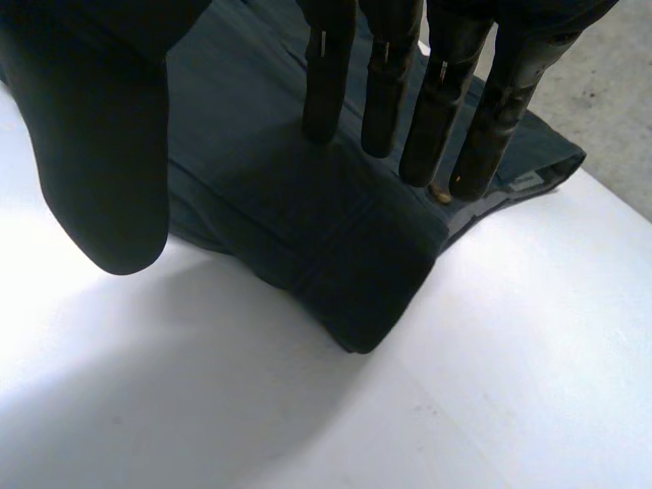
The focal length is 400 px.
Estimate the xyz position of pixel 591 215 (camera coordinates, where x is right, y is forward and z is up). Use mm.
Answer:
(309, 458, 30)

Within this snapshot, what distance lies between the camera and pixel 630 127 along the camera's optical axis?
52.7 cm

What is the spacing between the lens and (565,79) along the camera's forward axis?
556 mm

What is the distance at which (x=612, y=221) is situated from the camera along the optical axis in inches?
18.63

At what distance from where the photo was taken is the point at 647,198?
537mm

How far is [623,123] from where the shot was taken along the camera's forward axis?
20.87 inches

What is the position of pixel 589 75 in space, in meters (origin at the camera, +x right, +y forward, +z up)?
(0.361, 0.538, 0.224)

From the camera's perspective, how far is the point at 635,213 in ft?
1.737

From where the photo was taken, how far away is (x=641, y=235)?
486 millimetres

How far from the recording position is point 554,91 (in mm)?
569

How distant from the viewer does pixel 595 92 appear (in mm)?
539
